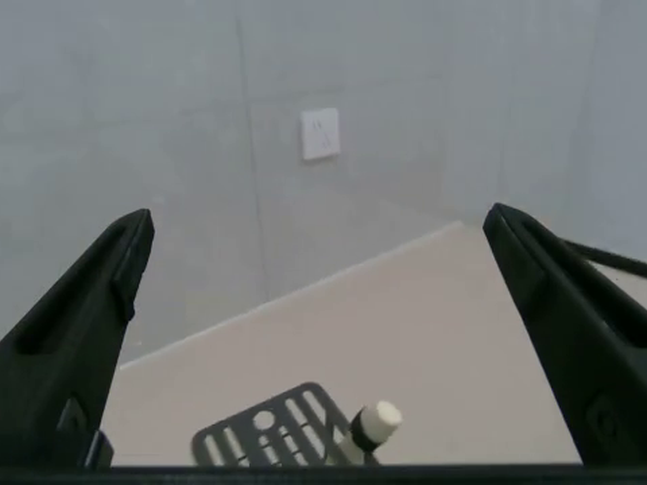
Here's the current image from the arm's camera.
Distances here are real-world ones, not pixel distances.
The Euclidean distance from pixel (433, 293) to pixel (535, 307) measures 76.8 centimetres.
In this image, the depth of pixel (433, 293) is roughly 85.4 centimetres.
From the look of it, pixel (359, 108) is 79.9 centimetres from the camera.
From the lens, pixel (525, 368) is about 65.4 centimetres away.
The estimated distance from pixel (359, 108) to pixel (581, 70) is 77.4 centimetres.
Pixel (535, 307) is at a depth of 10.7 centimetres.
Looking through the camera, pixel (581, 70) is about 121.1 centimetres away.
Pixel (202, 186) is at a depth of 64.6 centimetres.
